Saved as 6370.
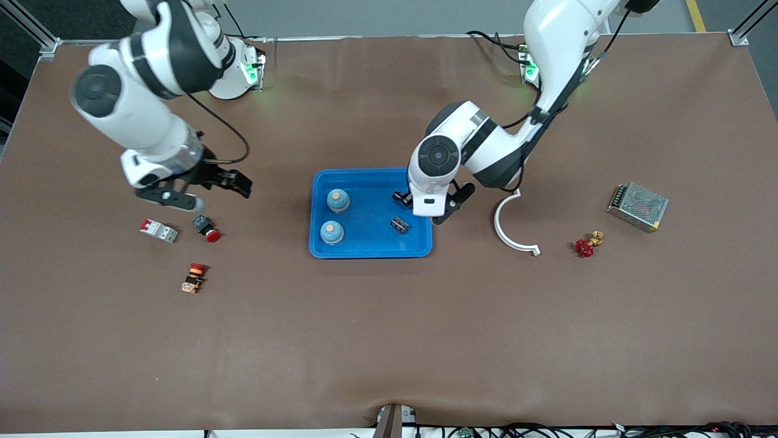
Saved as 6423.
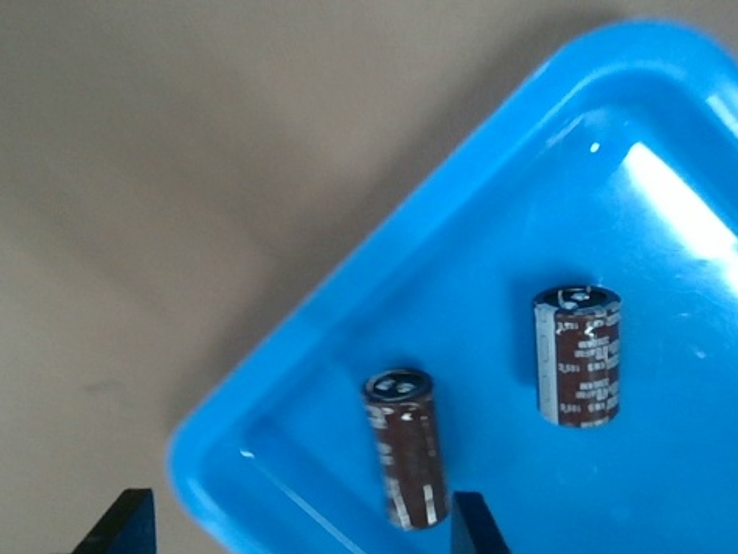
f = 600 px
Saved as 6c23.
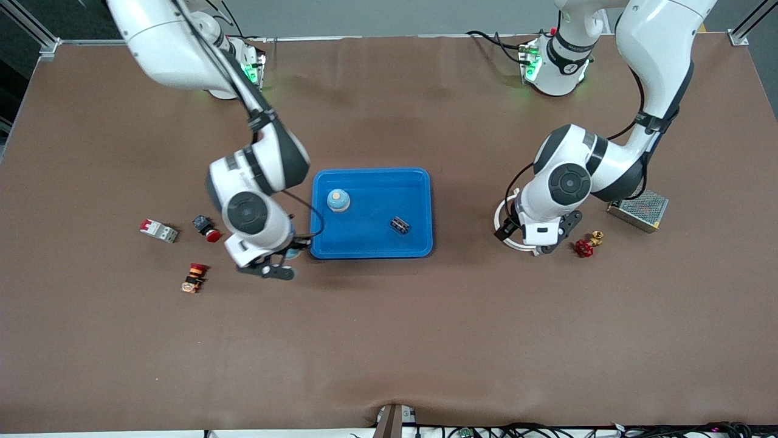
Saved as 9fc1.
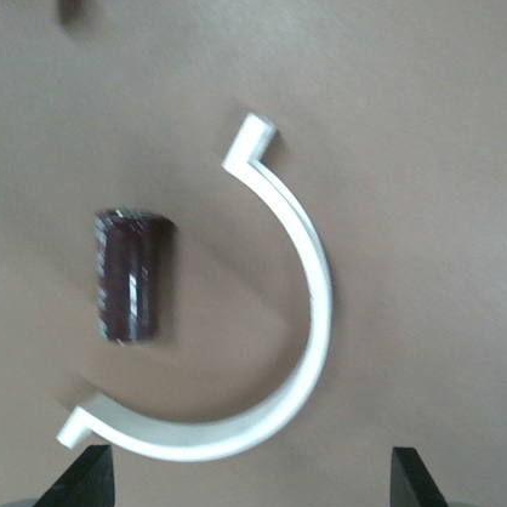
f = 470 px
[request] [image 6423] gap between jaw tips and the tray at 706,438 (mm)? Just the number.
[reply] 177
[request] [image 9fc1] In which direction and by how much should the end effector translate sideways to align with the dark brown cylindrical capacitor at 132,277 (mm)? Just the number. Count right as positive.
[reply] -60
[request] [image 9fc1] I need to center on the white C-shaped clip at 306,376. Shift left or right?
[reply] right
